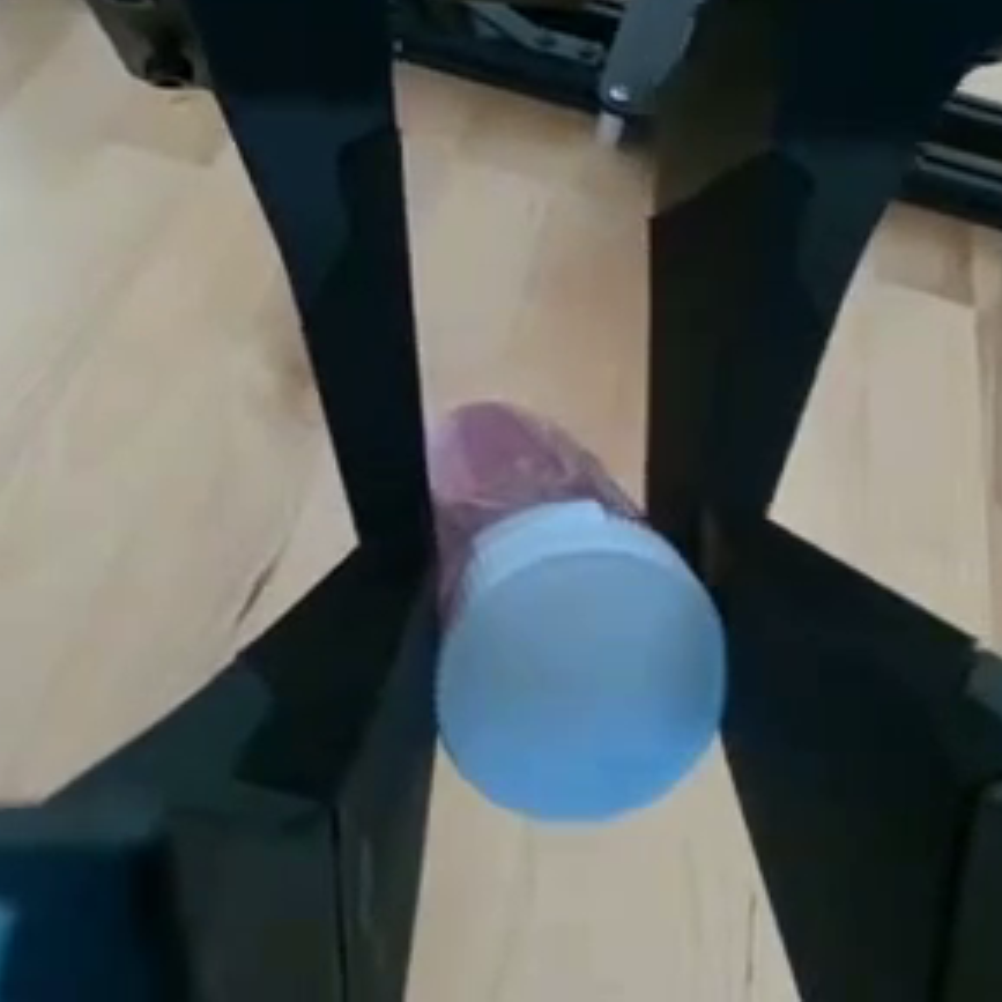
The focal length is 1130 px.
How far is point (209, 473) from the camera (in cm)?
37.8
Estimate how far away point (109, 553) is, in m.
0.354
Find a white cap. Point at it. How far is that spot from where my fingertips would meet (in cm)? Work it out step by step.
Where the fingertips would meet: pixel (589, 566), depth ≈ 10.9 cm
White cap: pixel (580, 650), depth ≈ 9.5 cm
Forward = object depth - fingertip depth = 9.5 - 10.9 = -1.4 cm
Right of the fingertips ≈ -0.2 cm
Down from the fingertips ≈ 0.5 cm
Total distance = √(forward² + right² + down²) = √((-1.4)² + (-0.2)² + 0.5²) = 1.5 cm
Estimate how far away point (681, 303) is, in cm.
12.6
